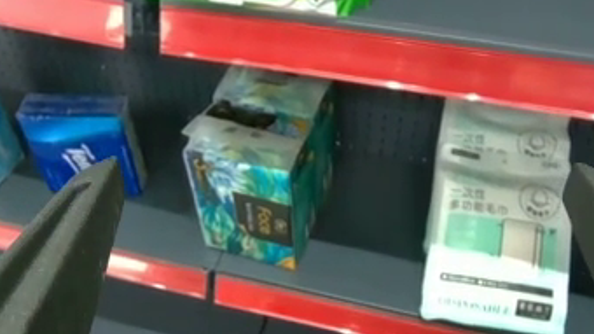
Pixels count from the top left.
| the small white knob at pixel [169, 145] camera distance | No small white knob visible. |
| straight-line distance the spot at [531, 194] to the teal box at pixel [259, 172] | 0.362 metres. |
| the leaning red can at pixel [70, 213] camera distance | Not in this picture. |
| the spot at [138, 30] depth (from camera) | 0.505 metres. |
